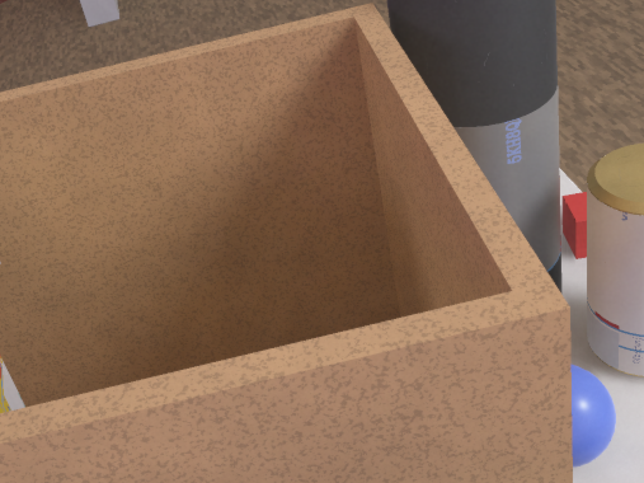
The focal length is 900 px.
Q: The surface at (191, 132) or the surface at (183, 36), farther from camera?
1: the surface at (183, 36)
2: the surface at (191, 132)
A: 1
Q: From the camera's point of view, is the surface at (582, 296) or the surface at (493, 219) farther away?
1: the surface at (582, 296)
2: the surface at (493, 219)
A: 1
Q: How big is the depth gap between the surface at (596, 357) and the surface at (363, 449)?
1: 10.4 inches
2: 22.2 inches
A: 1
